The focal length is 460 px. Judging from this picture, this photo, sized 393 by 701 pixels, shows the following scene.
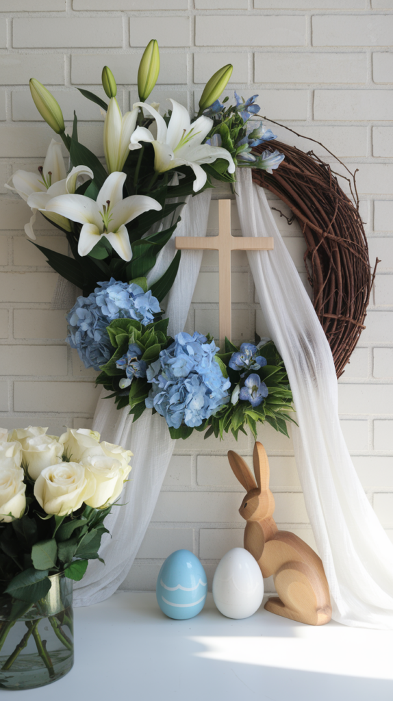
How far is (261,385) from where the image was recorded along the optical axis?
99cm

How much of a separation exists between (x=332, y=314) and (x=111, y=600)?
2.74 ft

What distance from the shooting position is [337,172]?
44.7 inches

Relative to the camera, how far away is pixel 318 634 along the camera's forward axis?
3.10 ft

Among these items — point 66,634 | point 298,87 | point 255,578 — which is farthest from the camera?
point 298,87

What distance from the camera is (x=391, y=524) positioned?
3.74ft

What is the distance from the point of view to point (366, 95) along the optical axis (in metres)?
1.13

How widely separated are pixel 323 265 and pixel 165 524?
736 millimetres

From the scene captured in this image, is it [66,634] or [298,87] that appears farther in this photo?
[298,87]

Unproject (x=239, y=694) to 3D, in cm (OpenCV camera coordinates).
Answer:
(7, 57, 77)

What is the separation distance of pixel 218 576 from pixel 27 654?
379mm

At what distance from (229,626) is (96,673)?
28 centimetres

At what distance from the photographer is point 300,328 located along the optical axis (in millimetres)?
1033

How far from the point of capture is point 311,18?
1118 mm

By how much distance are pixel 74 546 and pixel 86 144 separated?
0.91 meters

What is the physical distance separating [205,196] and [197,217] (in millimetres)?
54

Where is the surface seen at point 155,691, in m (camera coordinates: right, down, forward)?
(-0.07, 0.57, 0.77)

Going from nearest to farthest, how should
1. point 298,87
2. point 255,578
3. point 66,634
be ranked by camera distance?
1. point 66,634
2. point 255,578
3. point 298,87

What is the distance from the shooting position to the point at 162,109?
1.13m

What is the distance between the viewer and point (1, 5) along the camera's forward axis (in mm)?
1131

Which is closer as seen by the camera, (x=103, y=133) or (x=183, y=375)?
(x=183, y=375)

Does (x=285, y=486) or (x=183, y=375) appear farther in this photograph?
(x=285, y=486)

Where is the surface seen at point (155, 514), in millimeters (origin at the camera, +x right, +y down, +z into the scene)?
(-100, 403, 1140)
